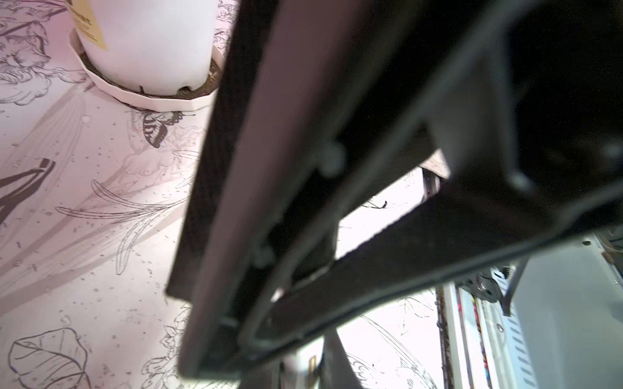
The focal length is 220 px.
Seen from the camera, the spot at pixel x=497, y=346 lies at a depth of twenty-eight centimetres.
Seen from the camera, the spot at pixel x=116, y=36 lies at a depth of twenty centimetres.
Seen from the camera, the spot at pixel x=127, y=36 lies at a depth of twenty centimetres.
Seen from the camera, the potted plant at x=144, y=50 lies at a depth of twenty-two centimetres.
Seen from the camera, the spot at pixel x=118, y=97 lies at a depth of twenty-four centimetres.
